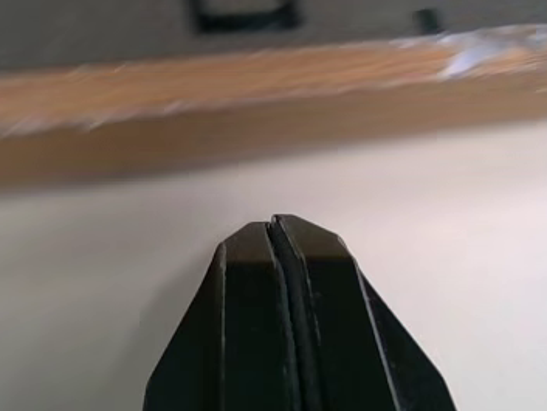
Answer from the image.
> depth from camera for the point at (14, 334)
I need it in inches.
~3.7 inches.
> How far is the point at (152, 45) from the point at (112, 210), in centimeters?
~2.9 centimeters.
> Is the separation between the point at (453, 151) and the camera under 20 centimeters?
Yes.
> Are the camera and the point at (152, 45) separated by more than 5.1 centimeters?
Yes.
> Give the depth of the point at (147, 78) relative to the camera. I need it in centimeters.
~9.5 centimeters.
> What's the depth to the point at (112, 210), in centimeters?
~10.4 centimeters.
